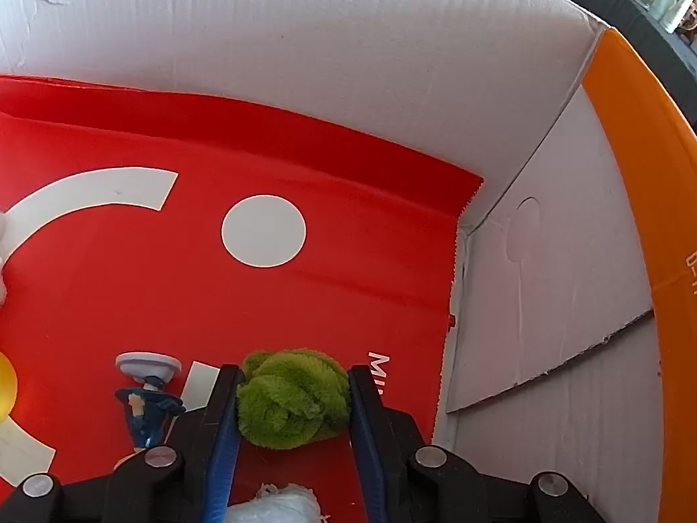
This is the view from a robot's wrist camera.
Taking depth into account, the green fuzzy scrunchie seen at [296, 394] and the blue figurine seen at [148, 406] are 4 centimetres apart.
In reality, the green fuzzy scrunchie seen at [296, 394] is 3 centimetres wide.
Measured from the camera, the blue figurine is 11 centimetres away.
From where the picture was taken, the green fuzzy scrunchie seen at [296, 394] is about 10 centimetres away.
